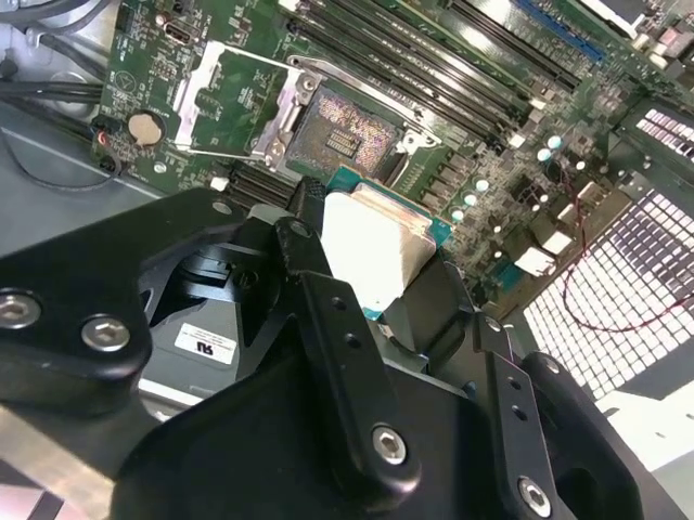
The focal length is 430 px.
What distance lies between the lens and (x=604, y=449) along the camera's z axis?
0.091 m

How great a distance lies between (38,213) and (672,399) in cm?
32.4

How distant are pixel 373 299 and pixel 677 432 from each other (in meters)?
0.519

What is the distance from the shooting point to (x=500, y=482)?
6.7 cm

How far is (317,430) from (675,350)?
8.11 inches

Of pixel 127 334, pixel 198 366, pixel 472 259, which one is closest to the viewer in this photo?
pixel 127 334

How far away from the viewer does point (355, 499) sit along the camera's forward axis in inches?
2.30

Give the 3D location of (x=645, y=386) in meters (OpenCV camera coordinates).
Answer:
(0.141, 0.060, 0.199)

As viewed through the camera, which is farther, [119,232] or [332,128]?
[332,128]

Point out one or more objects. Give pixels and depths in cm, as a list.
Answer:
- cpu cover (188, 98): 21.2 cm

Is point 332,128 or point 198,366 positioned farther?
point 332,128

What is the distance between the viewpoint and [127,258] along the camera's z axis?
0.244 feet

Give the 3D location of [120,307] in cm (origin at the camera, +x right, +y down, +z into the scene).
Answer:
(-3.4, 0.7, 6.5)

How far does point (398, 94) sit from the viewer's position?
254mm

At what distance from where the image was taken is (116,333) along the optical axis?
0.061 meters

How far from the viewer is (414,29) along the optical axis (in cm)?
23.2

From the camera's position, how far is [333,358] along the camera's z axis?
72 millimetres

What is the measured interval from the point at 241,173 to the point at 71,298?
0.759 ft
